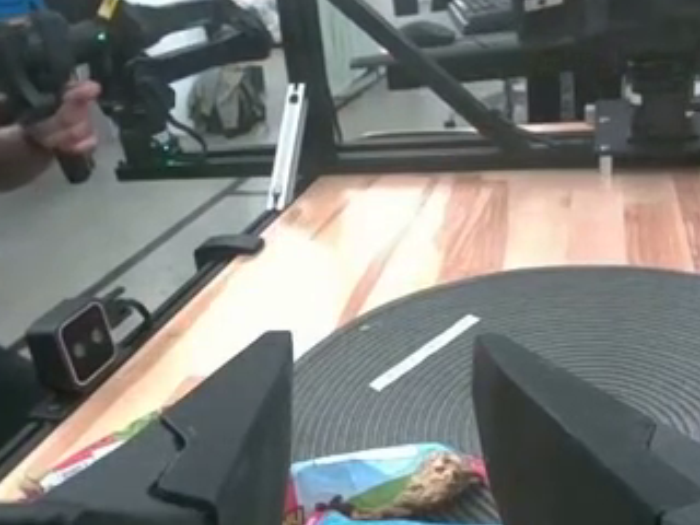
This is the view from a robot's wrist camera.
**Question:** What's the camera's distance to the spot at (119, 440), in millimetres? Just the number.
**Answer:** 356

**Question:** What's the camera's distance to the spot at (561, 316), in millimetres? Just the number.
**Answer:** 467

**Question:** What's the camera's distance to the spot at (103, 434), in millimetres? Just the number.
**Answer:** 402

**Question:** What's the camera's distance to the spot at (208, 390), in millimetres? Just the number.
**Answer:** 83

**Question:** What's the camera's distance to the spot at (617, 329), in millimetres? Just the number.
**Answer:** 443

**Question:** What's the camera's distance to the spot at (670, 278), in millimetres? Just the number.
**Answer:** 494

